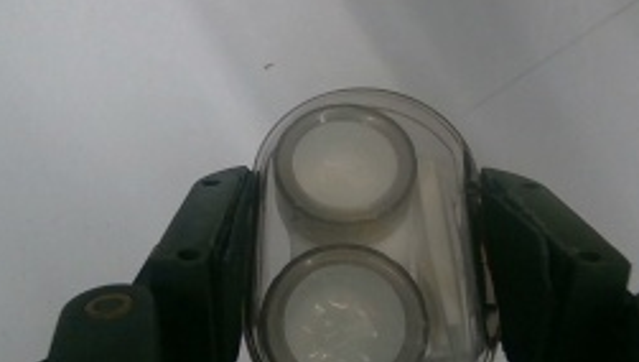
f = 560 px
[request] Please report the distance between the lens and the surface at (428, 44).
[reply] 20.7 cm, roughly.
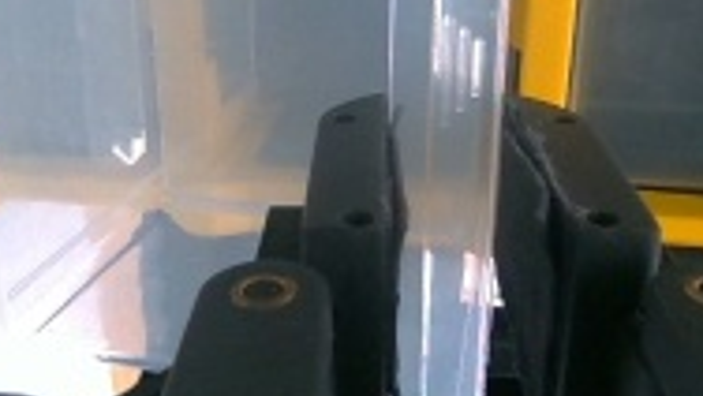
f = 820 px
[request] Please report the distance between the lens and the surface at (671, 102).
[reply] 20.5 cm, roughly.
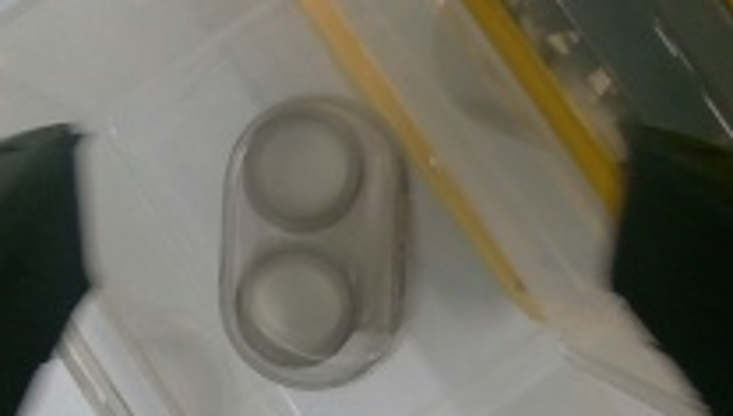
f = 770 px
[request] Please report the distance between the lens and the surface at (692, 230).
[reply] 8.8 cm, roughly.
